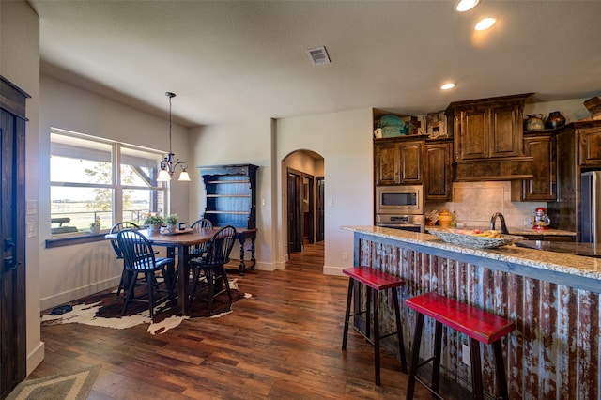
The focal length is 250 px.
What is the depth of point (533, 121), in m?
3.683
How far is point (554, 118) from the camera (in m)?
3.629
